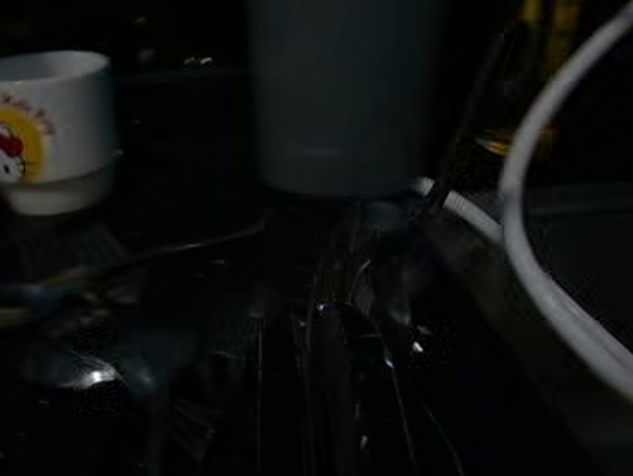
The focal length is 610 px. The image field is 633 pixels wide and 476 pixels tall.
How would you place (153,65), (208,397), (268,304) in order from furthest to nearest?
(153,65)
(268,304)
(208,397)

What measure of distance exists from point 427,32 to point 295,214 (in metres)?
0.12

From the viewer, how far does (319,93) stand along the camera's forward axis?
33.2cm

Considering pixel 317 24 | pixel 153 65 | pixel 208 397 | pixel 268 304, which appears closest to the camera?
pixel 208 397

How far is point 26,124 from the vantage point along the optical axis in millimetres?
309

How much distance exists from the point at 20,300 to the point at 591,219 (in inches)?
14.03

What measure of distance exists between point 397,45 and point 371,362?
27.0 centimetres

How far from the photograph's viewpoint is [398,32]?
322 mm

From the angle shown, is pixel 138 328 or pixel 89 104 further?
pixel 89 104

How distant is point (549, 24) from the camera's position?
0.39 metres

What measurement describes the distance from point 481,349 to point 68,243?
20.8 cm

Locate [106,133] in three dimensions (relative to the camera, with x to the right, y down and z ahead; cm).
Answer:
(-12.1, -6.0, 34.4)

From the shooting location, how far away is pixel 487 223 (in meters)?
0.39

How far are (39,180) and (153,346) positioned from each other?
15.2cm

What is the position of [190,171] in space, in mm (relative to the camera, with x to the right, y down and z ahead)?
(-83, -44, 397)

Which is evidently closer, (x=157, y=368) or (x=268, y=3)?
(x=157, y=368)

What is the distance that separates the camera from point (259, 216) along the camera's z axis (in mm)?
343

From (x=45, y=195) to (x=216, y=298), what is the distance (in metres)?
0.14

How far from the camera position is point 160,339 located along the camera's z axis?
0.23 metres

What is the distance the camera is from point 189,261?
29.5cm

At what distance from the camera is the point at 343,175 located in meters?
0.35

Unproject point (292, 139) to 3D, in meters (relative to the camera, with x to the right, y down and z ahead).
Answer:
(-0.014, -0.056, 0.351)
